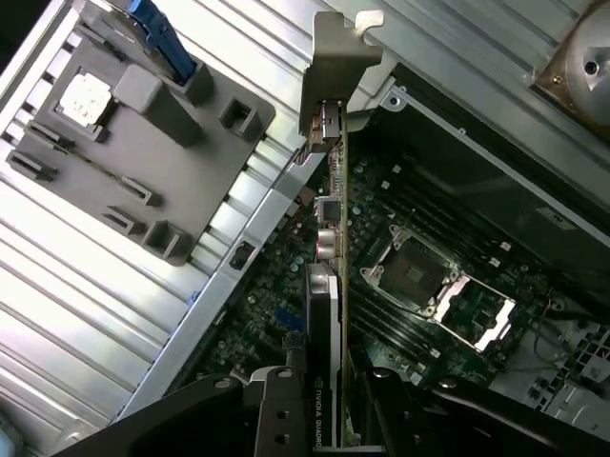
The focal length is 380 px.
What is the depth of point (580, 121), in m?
0.426
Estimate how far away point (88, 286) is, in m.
0.418
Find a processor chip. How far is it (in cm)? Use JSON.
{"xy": [414, 275], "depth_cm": 40.6}
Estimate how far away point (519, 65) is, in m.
0.427
